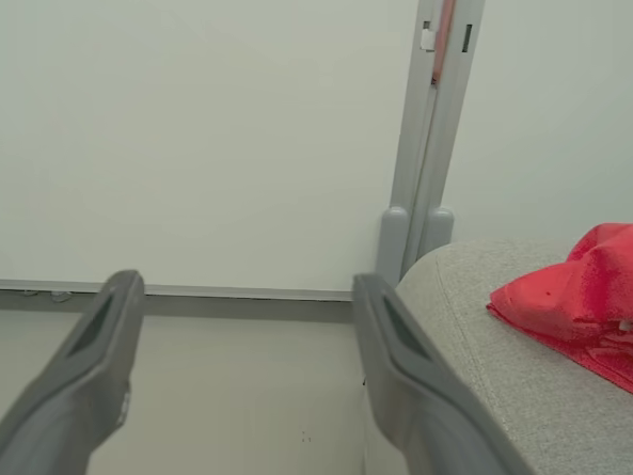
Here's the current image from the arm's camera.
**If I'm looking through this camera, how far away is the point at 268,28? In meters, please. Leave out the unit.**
0.696

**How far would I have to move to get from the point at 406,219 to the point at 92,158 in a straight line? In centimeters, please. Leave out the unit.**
48.6

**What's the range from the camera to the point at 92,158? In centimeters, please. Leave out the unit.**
75.4

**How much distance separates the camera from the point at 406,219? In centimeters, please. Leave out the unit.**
82.6

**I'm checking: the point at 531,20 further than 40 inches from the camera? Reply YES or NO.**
NO

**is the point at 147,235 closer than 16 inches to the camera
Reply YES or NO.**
NO

